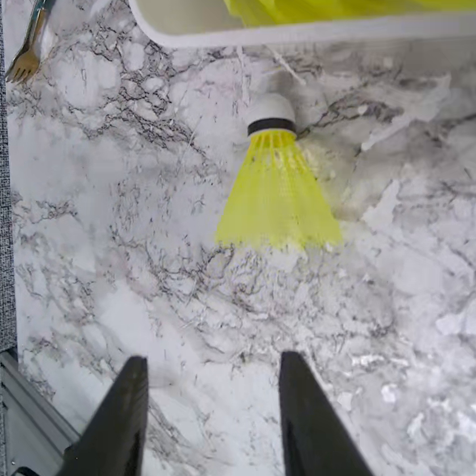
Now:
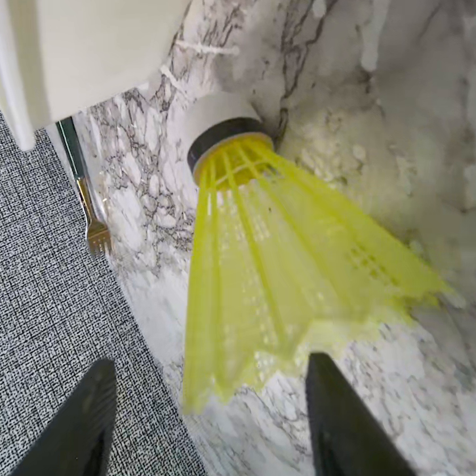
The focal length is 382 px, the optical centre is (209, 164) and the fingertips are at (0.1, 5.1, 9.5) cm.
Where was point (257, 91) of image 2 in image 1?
[300, 109]
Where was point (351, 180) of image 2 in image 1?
[319, 181]
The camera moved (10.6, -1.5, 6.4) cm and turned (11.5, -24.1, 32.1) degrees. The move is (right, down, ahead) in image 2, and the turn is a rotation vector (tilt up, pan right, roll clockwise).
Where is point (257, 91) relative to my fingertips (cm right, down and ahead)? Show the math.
Match in image 1: (300, 109)
Lens distortion: small
Without the rotation = (300, 109) rotated by (-11.5, 24.1, -32.1) degrees = (454, 84)
Parallax in x = 454 - 257 = 197 px
Pixels from centre = 454 - 209 = 245 px
Depth = (focal length × move right - pixels from centre × move ahead) / parallax = (382 × 10.6 - 245 × 6.4) / 197 = (4049.2 - 1568) / 197 = 2481.2 / 197 = 12.6 cm
Right of the camera = (x - centre x) × depth / focal length = (257 - 209) × 12.6 / 382 = 1.6 cm
Down from the camera = (y - centre y) × depth / focal length = (91 - 164) × 12.6 / 382 = -2.4 cm
Offset = (right, down, depth) - fingertips = (1.6, -2.4, 12.6) - (0.1, 5.1, 9.5) = (1.5, -7.5, 3.1) cm
Is that point where the fingertips would close? no
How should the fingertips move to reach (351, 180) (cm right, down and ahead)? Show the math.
Match in image 1: (319, 181)
Lens distortion: small
Without the rotation = (319, 181) rotated by (-11.5, 24.1, -32.1) degrees = (539, 139)
Parallax in x = 539 - 351 = 188 px
Pixels from centre = 539 - 209 = 330 px
Depth = (focal length × move right - pixels from centre × move ahead) / parallax = (382 × 10.6 - 330 × 6.4) / 188 = (4049.2 - 2112) / 188 = 1937.2 / 188 = 10.3 cm
Right of the camera = (x - centre x) × depth / focal length = (351 - 209) × 10.3 / 382 = 3.8 cm
Down from the camera = (y - centre y) × depth / focal length = (180 - 164) × 10.3 / 382 = 0.4 cm
Offset = (right, down, depth) - fingertips = (3.8, 0.4, 10.3) - (0.1, 5.1, 9.5) = (3.7, -4.7, 0.8) cm
Is that point where the fingertips would close? no
